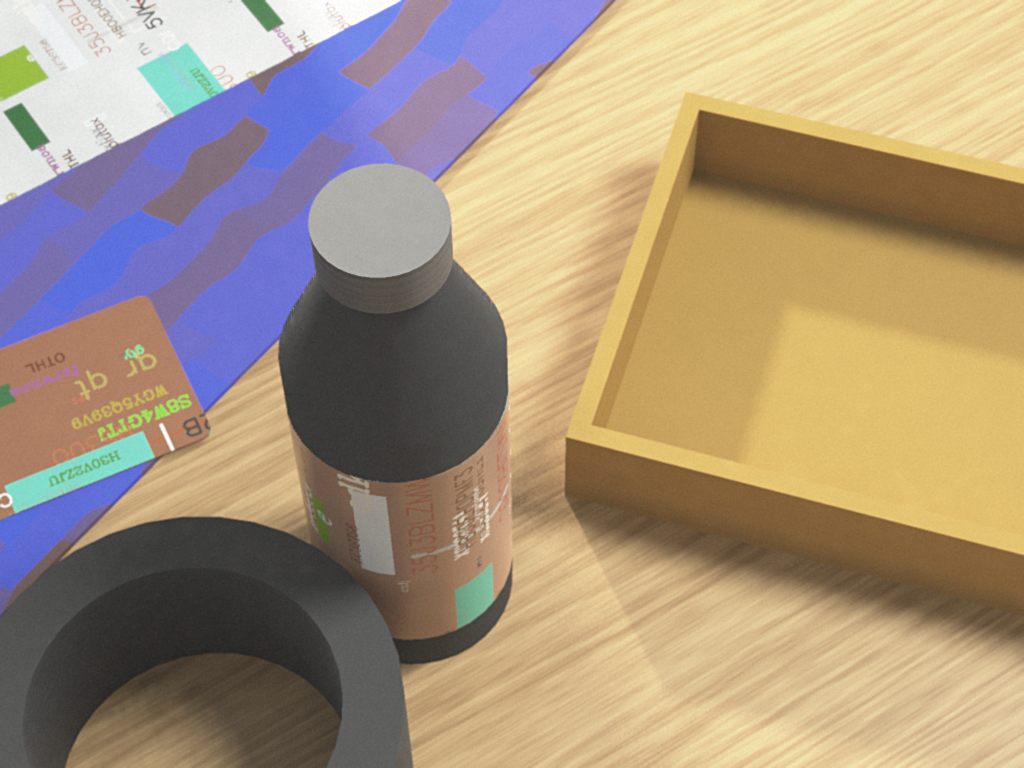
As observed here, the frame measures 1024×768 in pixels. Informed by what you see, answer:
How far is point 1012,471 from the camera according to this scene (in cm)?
60.4

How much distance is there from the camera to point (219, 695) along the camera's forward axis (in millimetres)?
573

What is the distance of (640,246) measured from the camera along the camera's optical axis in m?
0.613

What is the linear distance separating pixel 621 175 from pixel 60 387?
7.08 inches

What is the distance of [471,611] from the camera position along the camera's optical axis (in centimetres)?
56.3

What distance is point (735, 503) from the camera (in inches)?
22.86

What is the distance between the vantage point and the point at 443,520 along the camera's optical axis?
1.695 ft

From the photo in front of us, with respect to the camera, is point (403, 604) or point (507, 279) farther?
point (507, 279)

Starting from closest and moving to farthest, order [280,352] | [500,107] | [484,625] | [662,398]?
[280,352] < [484,625] < [662,398] < [500,107]

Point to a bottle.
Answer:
(402, 412)

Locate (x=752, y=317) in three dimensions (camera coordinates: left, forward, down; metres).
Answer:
(-0.070, 0.633, -0.019)

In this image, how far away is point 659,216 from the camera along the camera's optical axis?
2.029 ft

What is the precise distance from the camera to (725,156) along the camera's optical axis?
2.144 ft

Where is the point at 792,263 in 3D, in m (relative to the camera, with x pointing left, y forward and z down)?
(-0.083, 0.643, -0.036)

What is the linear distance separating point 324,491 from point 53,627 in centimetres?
7.7

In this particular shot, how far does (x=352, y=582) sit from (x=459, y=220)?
0.516ft

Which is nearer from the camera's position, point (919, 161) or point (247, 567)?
point (247, 567)

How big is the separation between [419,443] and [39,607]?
0.376ft
